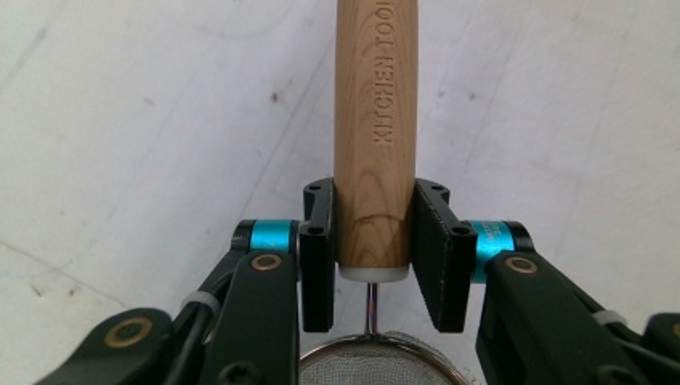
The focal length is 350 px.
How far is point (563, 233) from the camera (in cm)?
14.3
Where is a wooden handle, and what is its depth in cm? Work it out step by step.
Pixel: (376, 53)
Edge pixels: (336, 140), (414, 141)
Size in pixels = √((414 − 336)² + (141 − 140)²) = 78 px
True size ≈ 2.2 cm
Distance from the camera = focal length × true size ÷ size in pixels = 350 × 2.2 ÷ 78 = 9.9 cm
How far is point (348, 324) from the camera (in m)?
0.121
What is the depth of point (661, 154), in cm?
15.2
